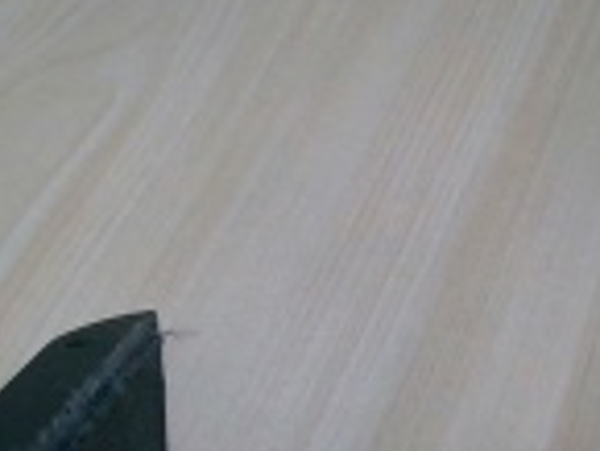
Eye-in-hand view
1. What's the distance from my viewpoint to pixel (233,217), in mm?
Roughly 202 mm from the viewpoint.
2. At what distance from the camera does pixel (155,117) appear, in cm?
The depth is 22.6 cm.
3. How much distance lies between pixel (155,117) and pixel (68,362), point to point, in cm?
14.3 cm
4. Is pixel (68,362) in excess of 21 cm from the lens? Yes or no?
No
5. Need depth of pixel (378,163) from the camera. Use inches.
About 8.2 in.
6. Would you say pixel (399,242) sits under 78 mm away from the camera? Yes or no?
No
